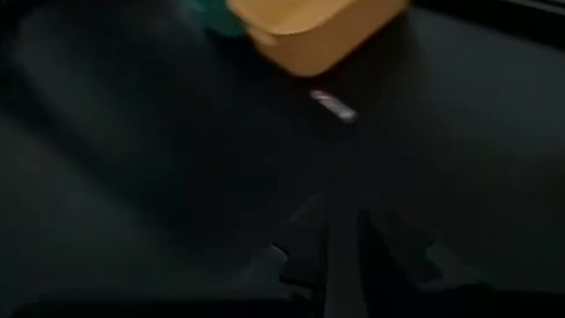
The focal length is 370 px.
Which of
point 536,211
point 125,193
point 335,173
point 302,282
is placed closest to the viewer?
point 302,282

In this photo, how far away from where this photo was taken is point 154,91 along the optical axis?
373mm

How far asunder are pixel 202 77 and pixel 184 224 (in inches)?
6.01

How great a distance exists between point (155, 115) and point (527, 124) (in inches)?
12.11

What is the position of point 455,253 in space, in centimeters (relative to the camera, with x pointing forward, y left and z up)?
(21.9, -10.3, -5.6)

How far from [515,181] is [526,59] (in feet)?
0.37

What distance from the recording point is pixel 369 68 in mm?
314

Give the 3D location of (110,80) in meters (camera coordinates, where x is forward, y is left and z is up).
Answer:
(0.401, 0.183, 0.083)

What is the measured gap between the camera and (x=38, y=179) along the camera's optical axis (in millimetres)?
349

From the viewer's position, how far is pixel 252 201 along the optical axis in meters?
0.28

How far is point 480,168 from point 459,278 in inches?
8.28

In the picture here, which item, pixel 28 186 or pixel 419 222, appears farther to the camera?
pixel 28 186

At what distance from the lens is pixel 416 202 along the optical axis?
0.791 ft

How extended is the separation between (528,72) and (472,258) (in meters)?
0.15

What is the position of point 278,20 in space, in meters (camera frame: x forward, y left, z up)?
(0.352, 0.004, 0.133)

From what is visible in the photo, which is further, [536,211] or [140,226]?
[140,226]

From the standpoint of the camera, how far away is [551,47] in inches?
10.85

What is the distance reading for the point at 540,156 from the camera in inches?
9.21

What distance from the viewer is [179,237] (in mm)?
276

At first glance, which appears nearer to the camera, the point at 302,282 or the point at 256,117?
the point at 302,282

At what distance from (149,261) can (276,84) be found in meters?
0.18

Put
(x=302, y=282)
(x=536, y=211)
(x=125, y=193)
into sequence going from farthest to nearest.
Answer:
1. (x=125, y=193)
2. (x=536, y=211)
3. (x=302, y=282)

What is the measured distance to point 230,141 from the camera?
0.31m
